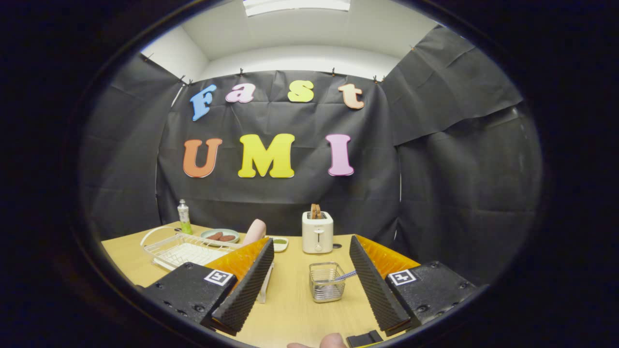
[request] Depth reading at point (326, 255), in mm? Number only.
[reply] 530
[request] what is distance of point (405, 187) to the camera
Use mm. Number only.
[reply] 884
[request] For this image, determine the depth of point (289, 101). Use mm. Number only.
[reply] 931
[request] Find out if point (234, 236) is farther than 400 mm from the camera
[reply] yes
